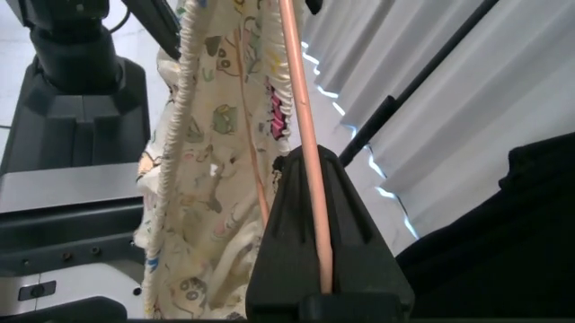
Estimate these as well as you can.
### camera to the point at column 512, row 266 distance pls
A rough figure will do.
Around 47 cm.

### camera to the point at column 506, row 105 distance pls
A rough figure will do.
Around 112 cm.

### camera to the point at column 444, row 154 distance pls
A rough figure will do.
Around 138 cm.

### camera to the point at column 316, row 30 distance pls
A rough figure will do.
Around 222 cm.

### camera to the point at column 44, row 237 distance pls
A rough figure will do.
Around 30 cm.

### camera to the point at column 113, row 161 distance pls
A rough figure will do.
Around 36 cm.

